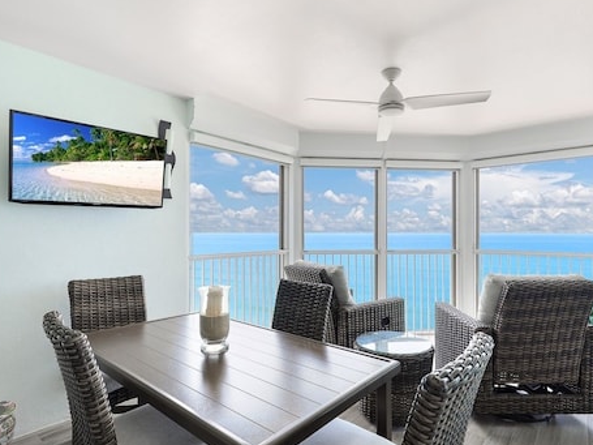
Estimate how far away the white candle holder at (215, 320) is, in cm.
161.4
